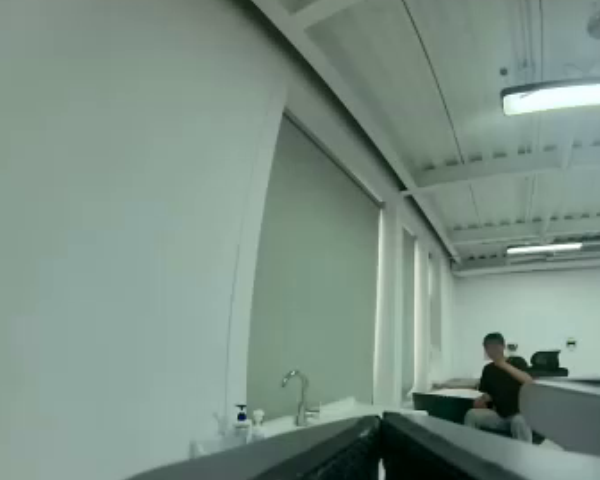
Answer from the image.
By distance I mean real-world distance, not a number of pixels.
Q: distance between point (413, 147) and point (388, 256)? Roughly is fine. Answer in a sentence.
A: My estimate is 1.0 metres.
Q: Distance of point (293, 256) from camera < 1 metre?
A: No
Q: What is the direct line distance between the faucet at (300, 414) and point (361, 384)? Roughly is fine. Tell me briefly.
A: Estimated: 1.1 metres.
